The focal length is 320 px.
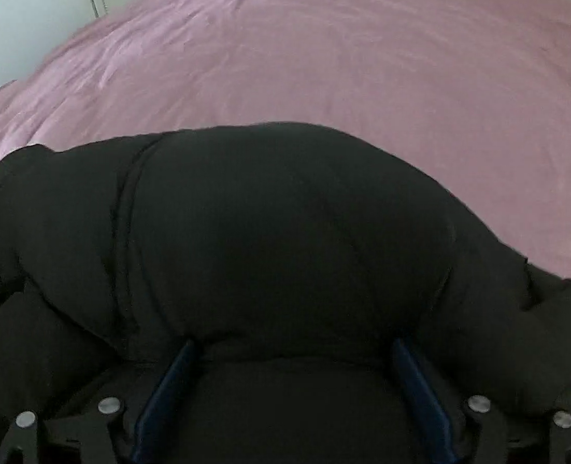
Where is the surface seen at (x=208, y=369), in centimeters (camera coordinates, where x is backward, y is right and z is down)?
(-9.3, -2.5, 4.4)

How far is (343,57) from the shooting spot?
311 millimetres

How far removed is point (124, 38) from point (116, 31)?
147mm

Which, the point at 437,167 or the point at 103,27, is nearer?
the point at 437,167

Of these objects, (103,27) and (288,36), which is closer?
(288,36)

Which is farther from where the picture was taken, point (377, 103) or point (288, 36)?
point (288, 36)

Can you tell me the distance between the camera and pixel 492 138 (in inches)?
8.39

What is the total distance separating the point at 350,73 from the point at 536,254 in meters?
0.235

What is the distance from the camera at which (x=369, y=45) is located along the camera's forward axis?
0.334 meters

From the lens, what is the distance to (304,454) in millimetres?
66

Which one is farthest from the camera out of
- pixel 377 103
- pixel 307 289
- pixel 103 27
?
pixel 103 27

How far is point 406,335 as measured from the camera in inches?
3.74

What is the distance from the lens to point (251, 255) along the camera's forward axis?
3.70 inches

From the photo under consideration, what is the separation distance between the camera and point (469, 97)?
25.2 centimetres

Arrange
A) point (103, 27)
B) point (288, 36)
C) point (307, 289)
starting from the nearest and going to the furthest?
point (307, 289)
point (288, 36)
point (103, 27)

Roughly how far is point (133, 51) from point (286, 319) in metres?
0.555

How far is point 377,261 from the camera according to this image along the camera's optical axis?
0.095 m

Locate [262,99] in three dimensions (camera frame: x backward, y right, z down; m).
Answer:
(-0.262, -0.020, -0.116)

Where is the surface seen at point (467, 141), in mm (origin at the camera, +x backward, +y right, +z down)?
(-211, 140, -72)

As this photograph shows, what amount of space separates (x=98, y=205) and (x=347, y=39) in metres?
0.372

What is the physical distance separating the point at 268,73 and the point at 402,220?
0.257 meters

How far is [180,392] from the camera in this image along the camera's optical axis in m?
0.082

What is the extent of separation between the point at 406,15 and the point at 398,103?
328 millimetres
